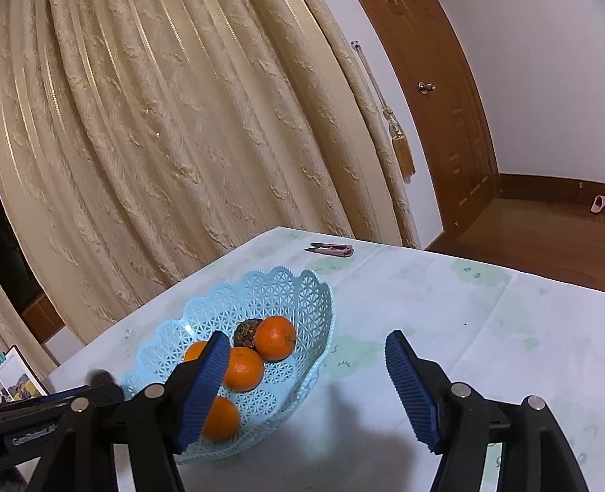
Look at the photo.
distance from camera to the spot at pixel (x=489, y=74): 1.449 meters
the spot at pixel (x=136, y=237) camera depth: 0.679 meters
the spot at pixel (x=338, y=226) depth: 0.909 meters
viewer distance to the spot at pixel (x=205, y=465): 0.153 meters
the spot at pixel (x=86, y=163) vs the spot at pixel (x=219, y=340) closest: The spot at pixel (x=219, y=340)
